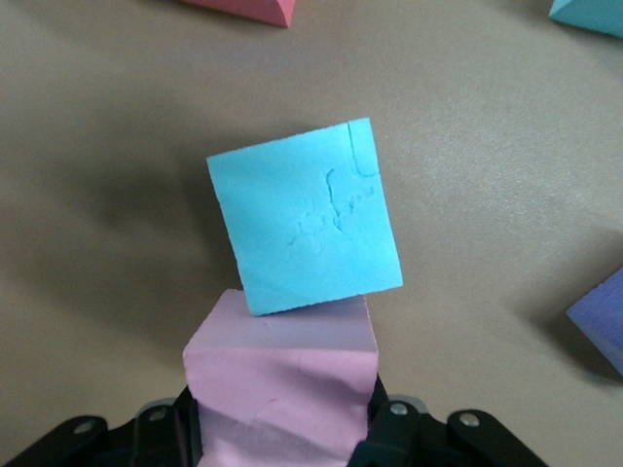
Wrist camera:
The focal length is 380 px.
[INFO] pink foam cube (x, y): (280, 375)
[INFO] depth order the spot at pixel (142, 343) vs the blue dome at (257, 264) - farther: no blue dome in view
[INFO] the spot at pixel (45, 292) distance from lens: 20.6 cm
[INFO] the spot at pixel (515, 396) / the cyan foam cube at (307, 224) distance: 15.8 cm
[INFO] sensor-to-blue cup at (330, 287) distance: no blue cup in view
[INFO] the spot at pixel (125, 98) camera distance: 18.6 cm
